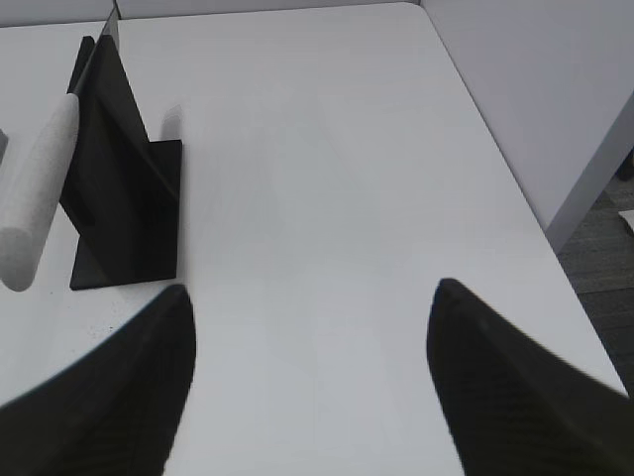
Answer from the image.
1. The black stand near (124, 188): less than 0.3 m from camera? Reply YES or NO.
NO.
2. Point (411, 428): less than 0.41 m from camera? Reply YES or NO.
YES.
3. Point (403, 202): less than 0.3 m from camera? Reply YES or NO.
NO.
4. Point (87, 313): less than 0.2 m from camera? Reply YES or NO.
NO.
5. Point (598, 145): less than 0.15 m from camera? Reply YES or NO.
NO.
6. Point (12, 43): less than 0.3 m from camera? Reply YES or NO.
NO.
